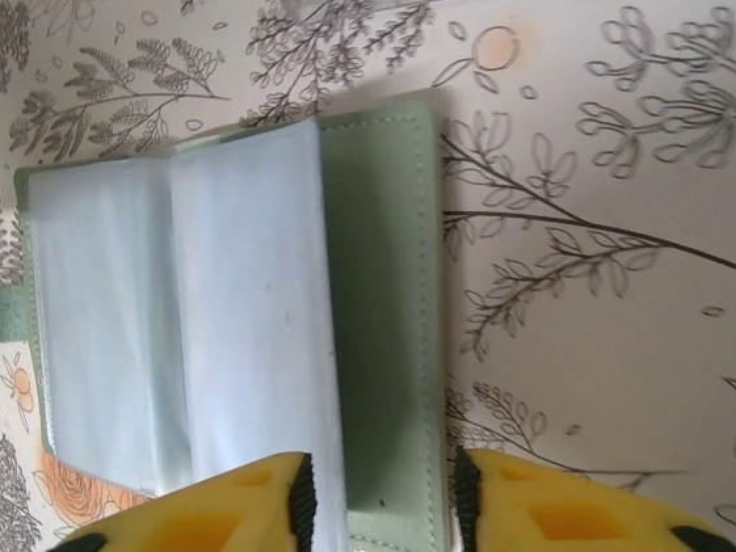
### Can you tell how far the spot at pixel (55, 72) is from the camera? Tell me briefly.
Its depth is about 6.9 inches.

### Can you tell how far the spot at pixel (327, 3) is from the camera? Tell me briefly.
Its depth is about 4.7 inches.

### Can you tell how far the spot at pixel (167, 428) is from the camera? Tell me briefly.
Its depth is about 5.9 inches.

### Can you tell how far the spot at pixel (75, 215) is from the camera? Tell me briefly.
Its depth is about 6.4 inches.

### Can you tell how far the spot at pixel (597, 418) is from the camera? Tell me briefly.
Its depth is about 3.9 inches.

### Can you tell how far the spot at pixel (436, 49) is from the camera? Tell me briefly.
Its depth is about 4.3 inches.

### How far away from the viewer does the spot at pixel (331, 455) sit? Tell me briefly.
Somewhere near 4.3 inches.

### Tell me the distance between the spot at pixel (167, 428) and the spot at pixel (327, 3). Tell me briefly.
It's about 4.8 inches.

